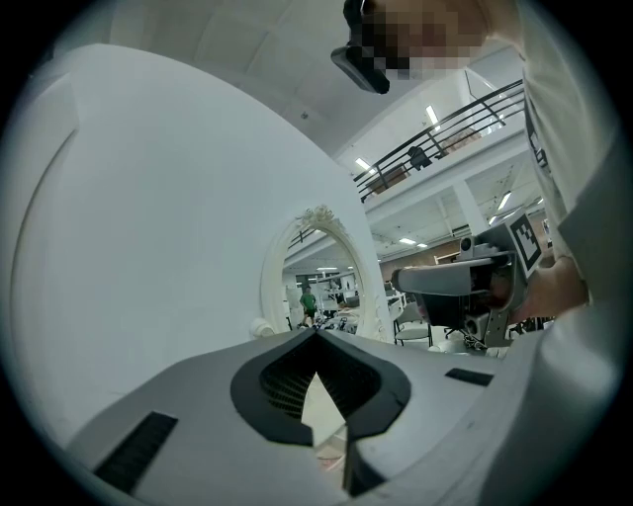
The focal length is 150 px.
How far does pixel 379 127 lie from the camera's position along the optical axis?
2980 millimetres

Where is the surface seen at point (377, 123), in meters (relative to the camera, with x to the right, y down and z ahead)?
(1.488, -3.265, 2.869)

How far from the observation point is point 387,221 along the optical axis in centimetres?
308.6

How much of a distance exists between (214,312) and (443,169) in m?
3.15

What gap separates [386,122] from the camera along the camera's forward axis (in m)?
2.80

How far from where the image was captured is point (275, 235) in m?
0.53

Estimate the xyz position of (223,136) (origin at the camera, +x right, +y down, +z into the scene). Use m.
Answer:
(-0.410, -0.509, 0.486)

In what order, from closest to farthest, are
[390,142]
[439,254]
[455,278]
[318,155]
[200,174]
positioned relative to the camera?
[455,278] → [200,174] → [318,155] → [390,142] → [439,254]

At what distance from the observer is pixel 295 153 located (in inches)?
29.43

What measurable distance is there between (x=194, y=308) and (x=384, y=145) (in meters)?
5.02

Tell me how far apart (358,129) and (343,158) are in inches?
38.36

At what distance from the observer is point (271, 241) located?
516 mm

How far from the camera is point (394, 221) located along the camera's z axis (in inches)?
124.00

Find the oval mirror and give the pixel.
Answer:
[321,273]

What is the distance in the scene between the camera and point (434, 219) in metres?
3.29

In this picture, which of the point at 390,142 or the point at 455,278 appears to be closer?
the point at 455,278

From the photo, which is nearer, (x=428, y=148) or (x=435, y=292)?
(x=435, y=292)

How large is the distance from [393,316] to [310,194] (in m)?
2.18
